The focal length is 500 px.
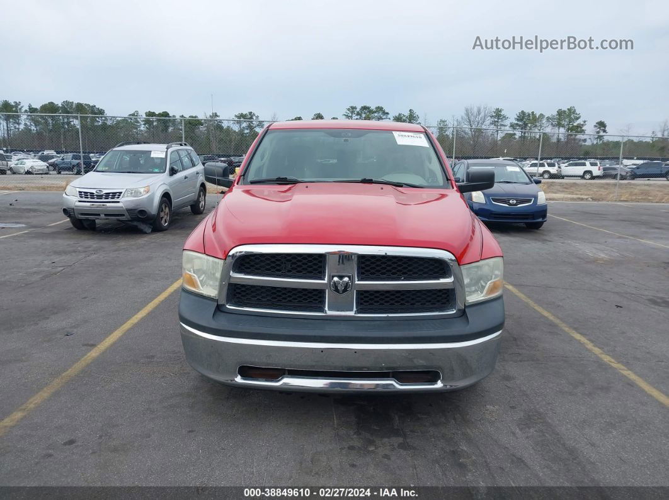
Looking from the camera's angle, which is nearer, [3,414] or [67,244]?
[3,414]

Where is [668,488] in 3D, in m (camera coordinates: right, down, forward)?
(1.72, 1.23, 2.56)

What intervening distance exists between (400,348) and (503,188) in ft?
31.1

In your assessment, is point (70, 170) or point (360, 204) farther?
point (70, 170)

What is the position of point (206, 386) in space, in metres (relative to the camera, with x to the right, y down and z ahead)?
(-0.93, 0.99, 3.62)

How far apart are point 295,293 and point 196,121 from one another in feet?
60.9

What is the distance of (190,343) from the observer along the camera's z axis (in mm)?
2945

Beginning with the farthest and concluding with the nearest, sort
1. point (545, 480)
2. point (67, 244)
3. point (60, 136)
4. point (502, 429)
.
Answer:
point (60, 136) > point (67, 244) > point (502, 429) > point (545, 480)

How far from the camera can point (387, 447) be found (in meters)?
2.90

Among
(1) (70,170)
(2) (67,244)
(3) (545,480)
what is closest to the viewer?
(3) (545,480)

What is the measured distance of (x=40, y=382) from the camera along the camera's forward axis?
3.63 meters

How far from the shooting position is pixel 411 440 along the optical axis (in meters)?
2.98

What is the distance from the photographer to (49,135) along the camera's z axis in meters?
26.3

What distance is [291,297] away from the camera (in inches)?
115

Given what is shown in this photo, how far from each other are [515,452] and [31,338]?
4122 millimetres

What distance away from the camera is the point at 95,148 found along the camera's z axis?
68.4 ft

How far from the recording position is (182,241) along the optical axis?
9.33 m

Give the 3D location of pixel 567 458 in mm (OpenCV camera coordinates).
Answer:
(1323, 1182, 2822)

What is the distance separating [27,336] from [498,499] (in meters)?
4.18

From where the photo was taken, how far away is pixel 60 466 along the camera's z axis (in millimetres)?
2674

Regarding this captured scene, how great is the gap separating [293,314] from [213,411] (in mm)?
974

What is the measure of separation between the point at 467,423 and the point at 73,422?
2483 millimetres

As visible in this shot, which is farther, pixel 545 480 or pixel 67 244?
pixel 67 244
